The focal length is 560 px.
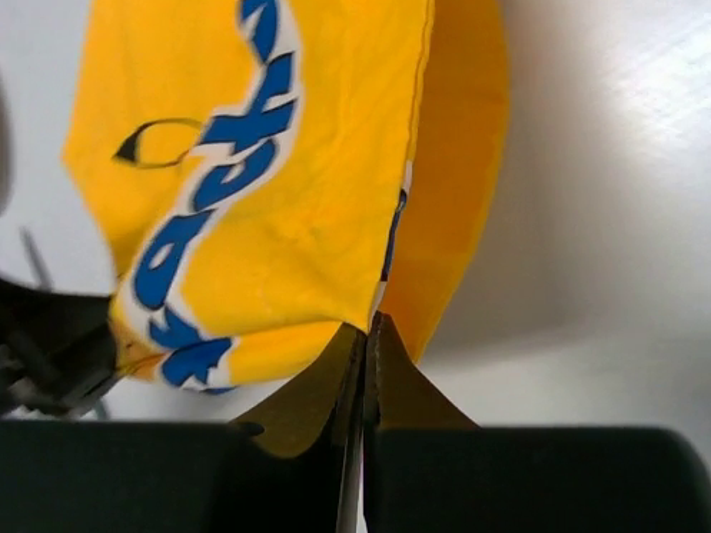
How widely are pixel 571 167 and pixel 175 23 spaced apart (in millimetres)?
280

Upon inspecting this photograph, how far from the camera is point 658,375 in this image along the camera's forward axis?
0.704 ft

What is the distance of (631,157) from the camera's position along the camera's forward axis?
211mm

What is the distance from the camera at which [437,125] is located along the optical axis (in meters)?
0.24

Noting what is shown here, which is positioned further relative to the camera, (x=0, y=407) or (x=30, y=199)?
(x=30, y=199)

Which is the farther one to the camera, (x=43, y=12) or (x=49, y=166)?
(x=49, y=166)

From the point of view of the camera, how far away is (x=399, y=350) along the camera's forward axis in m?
0.12

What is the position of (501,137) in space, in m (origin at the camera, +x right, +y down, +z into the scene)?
(0.064, -0.056, 0.240)

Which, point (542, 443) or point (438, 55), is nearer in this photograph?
point (542, 443)

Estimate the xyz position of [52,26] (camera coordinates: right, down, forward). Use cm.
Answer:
(-27.5, -21.9, 52.6)

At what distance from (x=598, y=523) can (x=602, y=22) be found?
22.7 centimetres

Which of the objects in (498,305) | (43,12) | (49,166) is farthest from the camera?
(49,166)

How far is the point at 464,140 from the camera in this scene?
0.781 ft

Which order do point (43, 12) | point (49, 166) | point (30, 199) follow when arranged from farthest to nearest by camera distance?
1. point (30, 199)
2. point (49, 166)
3. point (43, 12)

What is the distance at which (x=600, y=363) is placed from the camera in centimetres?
23.0

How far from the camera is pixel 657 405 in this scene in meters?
0.22

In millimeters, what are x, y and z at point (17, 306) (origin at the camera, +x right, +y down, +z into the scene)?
(-194, 23, 335)

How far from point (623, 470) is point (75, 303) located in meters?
0.37

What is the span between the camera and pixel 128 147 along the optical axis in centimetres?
42.4

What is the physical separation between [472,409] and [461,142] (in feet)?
0.43

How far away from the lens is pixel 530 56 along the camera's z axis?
9.13 inches

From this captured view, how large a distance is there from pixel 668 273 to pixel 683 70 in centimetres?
7.5

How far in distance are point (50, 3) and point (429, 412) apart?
22.99 inches
